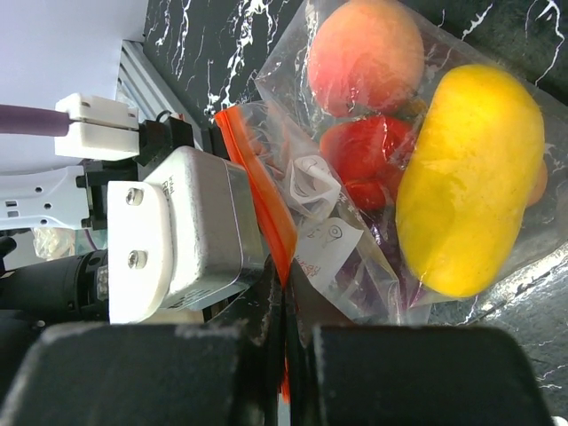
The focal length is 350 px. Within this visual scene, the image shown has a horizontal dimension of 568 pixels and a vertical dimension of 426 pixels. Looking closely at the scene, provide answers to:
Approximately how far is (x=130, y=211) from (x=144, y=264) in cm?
1.9

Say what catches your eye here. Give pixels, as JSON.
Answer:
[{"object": "clear crinkly zip-top bag", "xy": [319, 177]}]

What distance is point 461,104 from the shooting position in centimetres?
16.3

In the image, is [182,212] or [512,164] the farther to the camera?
[512,164]

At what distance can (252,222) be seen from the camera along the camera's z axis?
10.4 centimetres

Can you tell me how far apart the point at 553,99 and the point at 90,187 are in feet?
1.406

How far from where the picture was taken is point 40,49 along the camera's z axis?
542 mm

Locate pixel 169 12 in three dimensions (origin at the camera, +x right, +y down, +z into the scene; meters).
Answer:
(-0.162, -0.282, 0.475)

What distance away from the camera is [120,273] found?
10.8 centimetres

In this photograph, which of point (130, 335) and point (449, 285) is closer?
point (130, 335)

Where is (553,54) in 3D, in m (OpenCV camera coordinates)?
(0.149, -0.091, 0.193)

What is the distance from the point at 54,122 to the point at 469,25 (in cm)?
23.9

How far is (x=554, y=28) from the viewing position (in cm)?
19.0

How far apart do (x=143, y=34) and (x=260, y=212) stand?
603 mm

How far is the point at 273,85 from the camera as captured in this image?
1.144 feet

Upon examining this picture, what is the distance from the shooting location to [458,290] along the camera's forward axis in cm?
18.1

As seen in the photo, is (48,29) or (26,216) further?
(48,29)

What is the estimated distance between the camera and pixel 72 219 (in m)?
0.399
